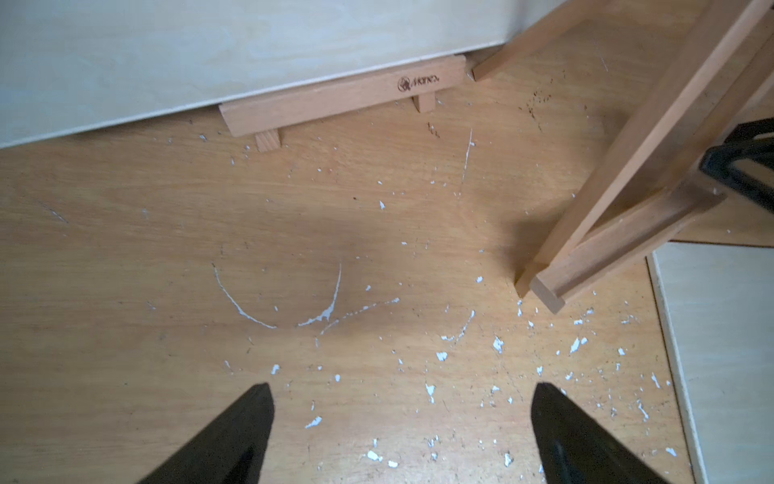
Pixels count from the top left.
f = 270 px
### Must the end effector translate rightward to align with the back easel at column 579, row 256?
yes

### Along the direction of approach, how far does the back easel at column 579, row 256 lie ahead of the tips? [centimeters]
About 12.8 centimeters, forward only.

